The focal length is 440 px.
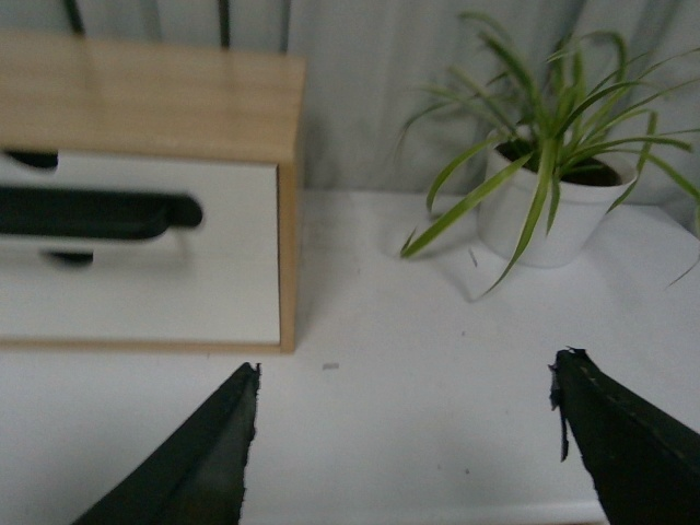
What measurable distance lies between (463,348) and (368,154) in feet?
1.03

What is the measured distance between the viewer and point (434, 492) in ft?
1.08

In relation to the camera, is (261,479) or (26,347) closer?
(261,479)

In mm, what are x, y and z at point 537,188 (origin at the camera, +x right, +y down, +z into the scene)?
(194, -82, 451)

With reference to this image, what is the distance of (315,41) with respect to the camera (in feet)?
1.70

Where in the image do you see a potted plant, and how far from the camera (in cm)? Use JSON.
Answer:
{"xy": [547, 197], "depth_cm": 46.9}

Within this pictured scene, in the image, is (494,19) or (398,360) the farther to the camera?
(494,19)

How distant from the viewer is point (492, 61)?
0.55 metres

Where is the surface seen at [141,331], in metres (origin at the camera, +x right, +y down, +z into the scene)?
(-0.186, 0.057, 0.385)

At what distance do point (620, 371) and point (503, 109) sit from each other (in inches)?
13.90

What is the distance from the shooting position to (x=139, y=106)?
12.60 inches

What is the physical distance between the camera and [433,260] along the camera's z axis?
0.56 m

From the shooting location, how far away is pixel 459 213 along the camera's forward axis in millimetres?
483

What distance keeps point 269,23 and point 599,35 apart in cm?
39.5

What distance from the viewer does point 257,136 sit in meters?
0.30

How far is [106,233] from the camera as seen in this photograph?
0.28 metres

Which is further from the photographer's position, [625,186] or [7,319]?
[625,186]

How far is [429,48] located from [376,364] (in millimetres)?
388
